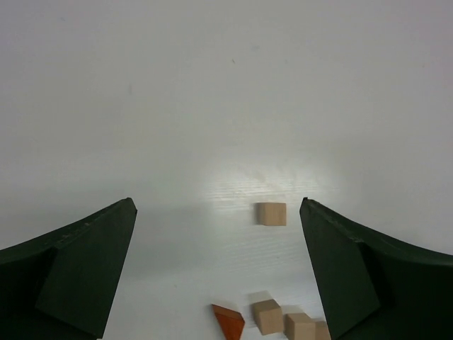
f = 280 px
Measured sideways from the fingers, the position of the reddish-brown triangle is 1.0 cm right.
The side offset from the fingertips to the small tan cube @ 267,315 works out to 5.6 cm right.
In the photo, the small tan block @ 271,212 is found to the right of the gripper.
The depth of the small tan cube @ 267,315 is 34.8 cm.
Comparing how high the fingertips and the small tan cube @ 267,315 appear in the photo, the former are higher.
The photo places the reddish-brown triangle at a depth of 34.0 cm.
